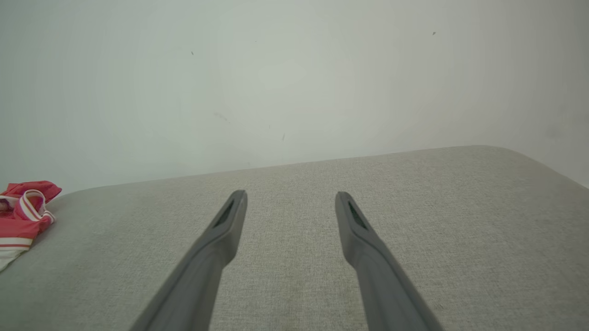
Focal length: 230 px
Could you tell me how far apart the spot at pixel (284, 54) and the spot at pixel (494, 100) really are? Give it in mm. 520 mm.
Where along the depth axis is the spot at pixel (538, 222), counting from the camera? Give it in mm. 227 mm.
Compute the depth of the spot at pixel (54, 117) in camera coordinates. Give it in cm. 65.8 cm.
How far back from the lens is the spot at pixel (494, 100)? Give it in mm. 533 mm.
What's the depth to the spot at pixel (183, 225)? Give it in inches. 11.8 in.
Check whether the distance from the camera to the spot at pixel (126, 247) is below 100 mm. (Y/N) N.
